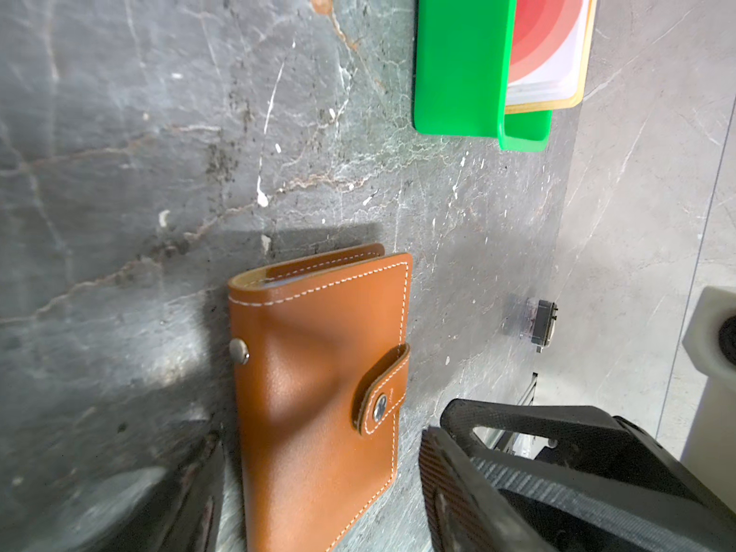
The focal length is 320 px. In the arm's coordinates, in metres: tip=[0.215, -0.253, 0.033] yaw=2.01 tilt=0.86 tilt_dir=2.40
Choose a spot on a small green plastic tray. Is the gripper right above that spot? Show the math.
Small green plastic tray: pixel (463, 28)
Spot straight below the gripper: (304, 442)
Gap right in the picture ≈ 0.073 m
Gap up in the picture ≈ 0.129 m
Picture right, in the arm's axes = (cos(yaw), sin(yaw)) = (cos(2.01), sin(2.01)) = (-0.425, 0.905)
Picture up, in the arm's axes = (-sin(yaw), cos(yaw)) = (-0.905, -0.425)
Move = gap right × picture right + gap up × picture up = 0.073 × (-0.425, 0.905) + 0.129 × (-0.905, -0.425) = (-0.148, 0.011) m
Target = tip + move = (0.215, -0.253) + (-0.148, 0.011) = (0.067, -0.242) m
Distance to move = √((-0.148)² + 0.011²) = 0.148 m
Lined up (within 0.02 m)? 0.148 ≥ 0.02, so no
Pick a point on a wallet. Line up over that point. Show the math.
Wallet: pixel (320, 351)
Spot straight below the gripper: (304, 442)
Gap right in the picture ≈ 0.006 m
Gap up in the picture ≈ 0.027 m
Picture right, in the arm's axes = (cos(yaw), sin(yaw)) = (cos(2.01), sin(2.01)) = (-0.425, 0.905)
Picture up, in the arm's axes = (-sin(yaw), cos(yaw)) = (-0.905, -0.425)
Move = gap right × picture right + gap up × picture up = 0.006 × (-0.425, 0.905) + 0.027 × (-0.905, -0.425) = (-0.027, -0.006) m
Target = tip + move = (0.215, -0.253) + (-0.027, -0.006) = (0.188, -0.259) m
Distance to move = √((-0.027)² + (-0.006)²) = 0.028 m
Lined up to begin with (within 0.02 m)? 0.028 ≥ 0.02, so no
